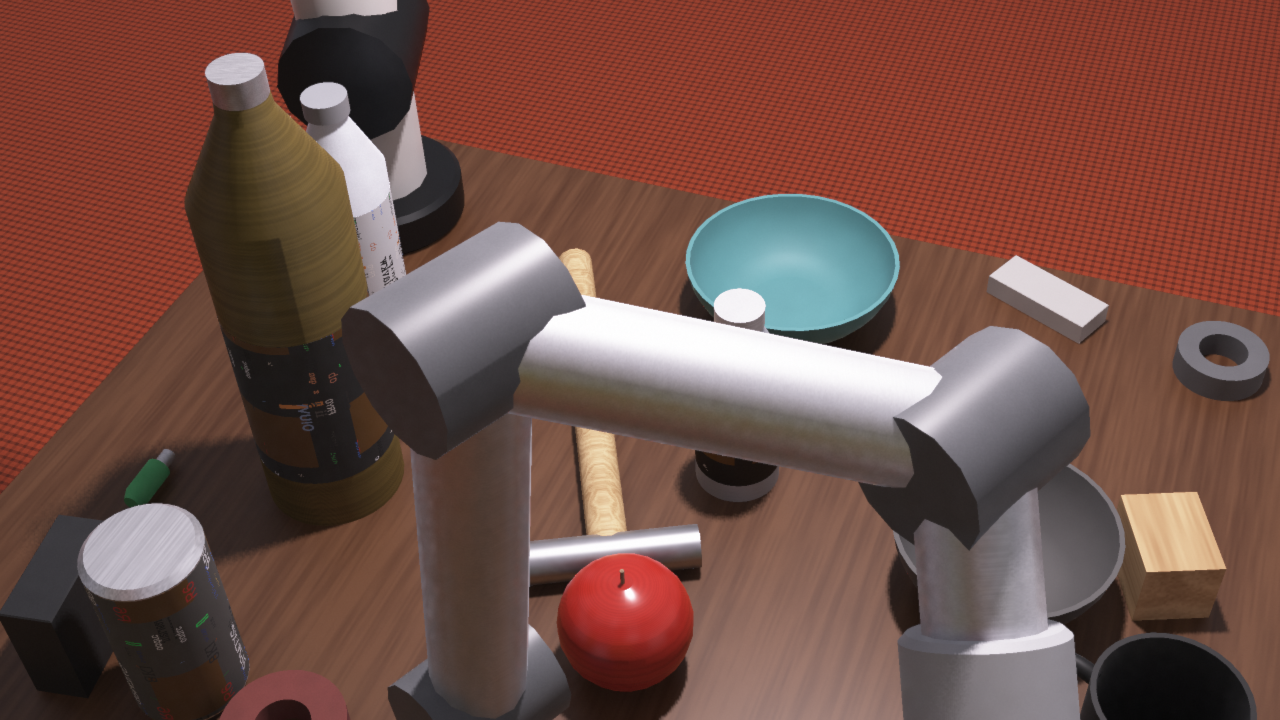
> Judging by the image, how wide do you think the bottle seen at (288, 299) is? I need it in centimeters. No need to be exact.
9 cm
> How far back from the lens is the bowl seen at (797, 263)? I need it in centimeters. No need to be exact.
114 cm
> Depth to the can, please. I need it in centimeters. No need to be exact.
80 cm
